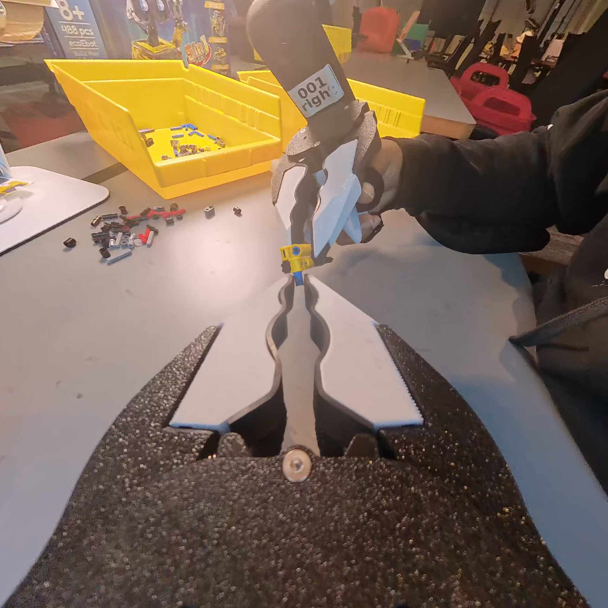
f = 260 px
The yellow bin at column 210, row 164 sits 34.1cm from the camera.
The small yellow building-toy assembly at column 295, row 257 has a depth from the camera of 14.5cm.
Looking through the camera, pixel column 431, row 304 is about 26.8cm away.
